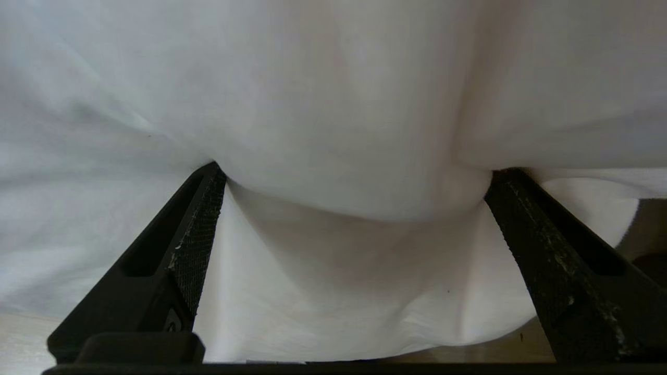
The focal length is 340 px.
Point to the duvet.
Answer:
(333, 94)

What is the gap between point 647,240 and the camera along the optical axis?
1.782ft

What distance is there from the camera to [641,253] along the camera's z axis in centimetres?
54.8
